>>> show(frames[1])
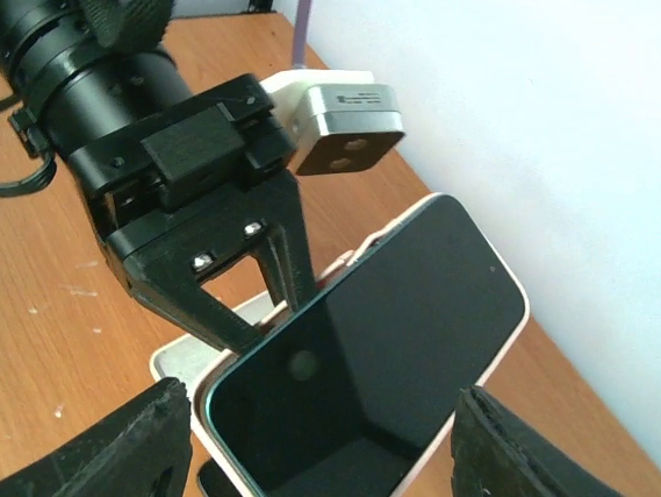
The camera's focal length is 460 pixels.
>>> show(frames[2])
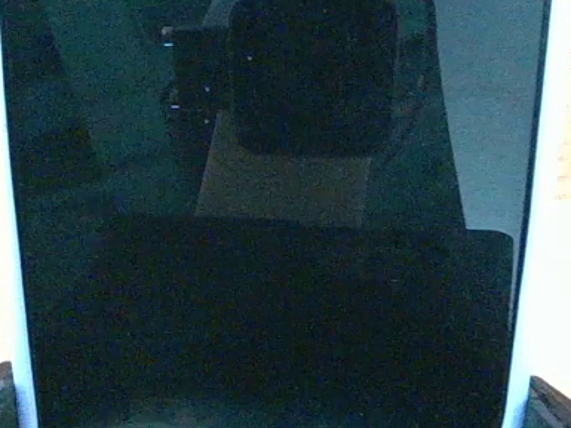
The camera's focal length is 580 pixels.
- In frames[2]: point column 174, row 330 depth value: 8.0cm
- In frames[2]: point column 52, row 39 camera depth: 7.1cm
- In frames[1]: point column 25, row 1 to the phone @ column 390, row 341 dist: 17.7cm
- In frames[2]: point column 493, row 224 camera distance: 7.5cm
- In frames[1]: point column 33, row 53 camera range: 15.3cm
